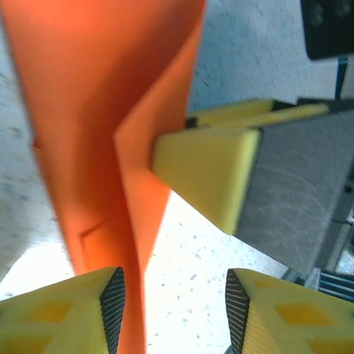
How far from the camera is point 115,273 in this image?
8.3 cm

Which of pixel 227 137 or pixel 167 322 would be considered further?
pixel 167 322

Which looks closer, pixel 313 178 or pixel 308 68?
pixel 313 178

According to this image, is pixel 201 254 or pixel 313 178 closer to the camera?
pixel 313 178

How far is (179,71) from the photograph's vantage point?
0.360 ft

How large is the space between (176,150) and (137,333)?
0.306 feet

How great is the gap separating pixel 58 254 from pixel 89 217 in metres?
0.02

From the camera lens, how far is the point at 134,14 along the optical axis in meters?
0.12

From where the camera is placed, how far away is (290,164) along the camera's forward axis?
90 millimetres

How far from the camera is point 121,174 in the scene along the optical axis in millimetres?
103

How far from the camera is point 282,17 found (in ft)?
0.89

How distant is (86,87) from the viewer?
10.6cm

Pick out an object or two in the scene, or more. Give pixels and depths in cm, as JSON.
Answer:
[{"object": "paper", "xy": [105, 125], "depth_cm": 11.4}]

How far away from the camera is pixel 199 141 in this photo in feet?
0.31

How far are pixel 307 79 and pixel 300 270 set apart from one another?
33.8cm

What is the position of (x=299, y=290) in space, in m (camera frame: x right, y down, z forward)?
(0.031, 0.029, 0.073)

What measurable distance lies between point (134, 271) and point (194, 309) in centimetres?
9.3

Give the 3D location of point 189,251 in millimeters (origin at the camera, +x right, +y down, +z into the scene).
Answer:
(8, 48, 187)
